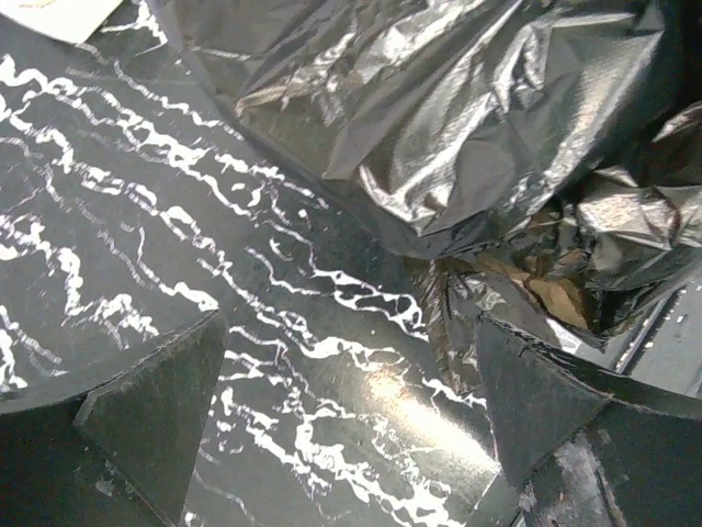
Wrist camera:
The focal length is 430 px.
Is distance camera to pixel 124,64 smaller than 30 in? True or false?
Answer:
True.
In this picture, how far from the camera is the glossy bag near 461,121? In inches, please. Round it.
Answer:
About 4 in.
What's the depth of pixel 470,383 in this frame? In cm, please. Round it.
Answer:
About 18 cm.
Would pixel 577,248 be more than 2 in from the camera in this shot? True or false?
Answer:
True.
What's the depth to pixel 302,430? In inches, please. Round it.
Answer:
About 15 in.
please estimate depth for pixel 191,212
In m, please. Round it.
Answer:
About 0.41 m.
